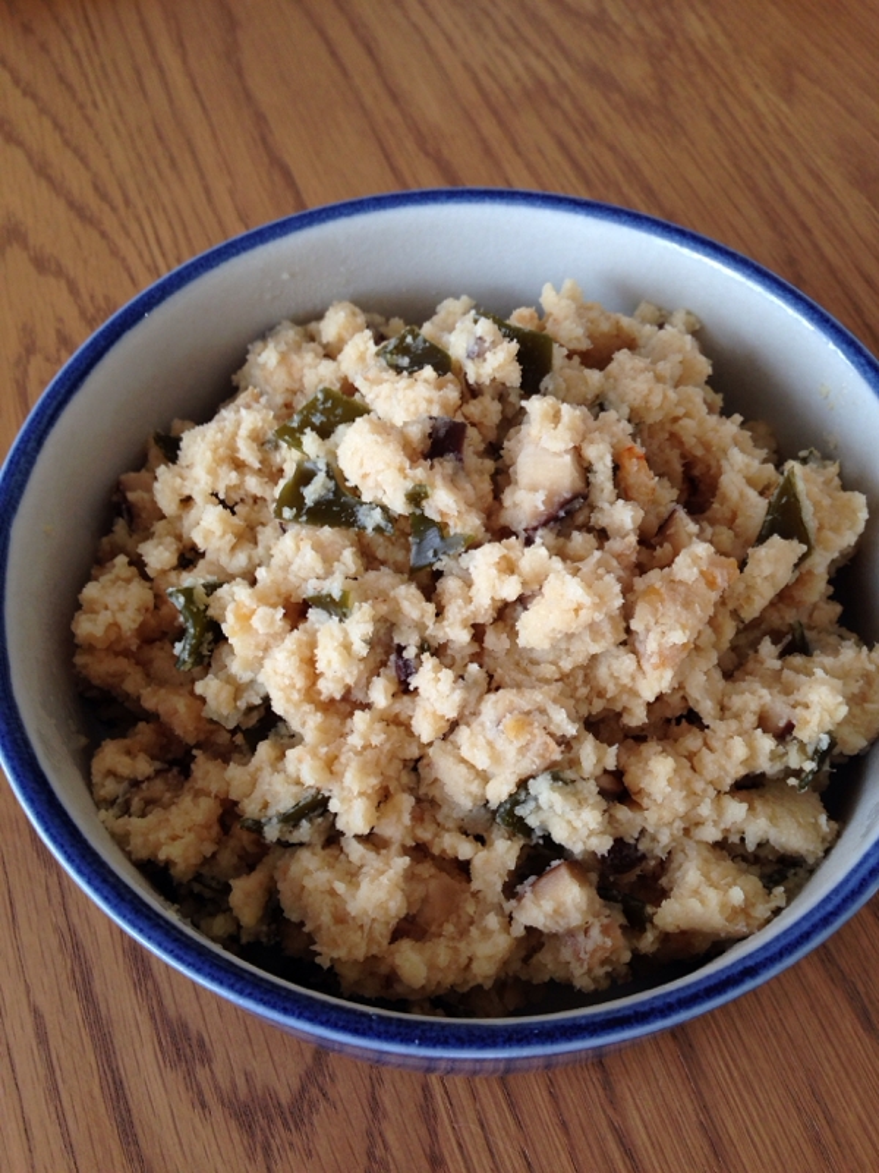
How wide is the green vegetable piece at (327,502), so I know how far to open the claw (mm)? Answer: 10mm
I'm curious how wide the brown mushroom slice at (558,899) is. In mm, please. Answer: 11mm
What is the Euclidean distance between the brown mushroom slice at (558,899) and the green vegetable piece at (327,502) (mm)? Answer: 78mm
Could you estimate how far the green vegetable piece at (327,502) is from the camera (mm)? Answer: 258mm
